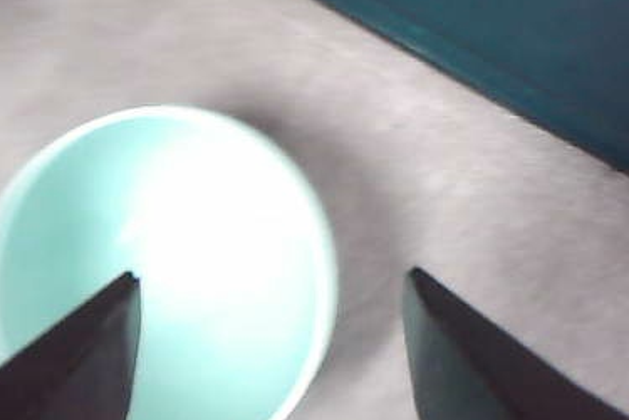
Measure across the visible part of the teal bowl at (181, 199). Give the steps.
True size ≈ 11.8 cm
Edges: (22, 168), (295, 404)
Apparent size = √((295 − 22)² + (404 − 168)²) = 361 px
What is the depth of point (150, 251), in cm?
30.6
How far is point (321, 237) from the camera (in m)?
0.24
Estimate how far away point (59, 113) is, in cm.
32.7
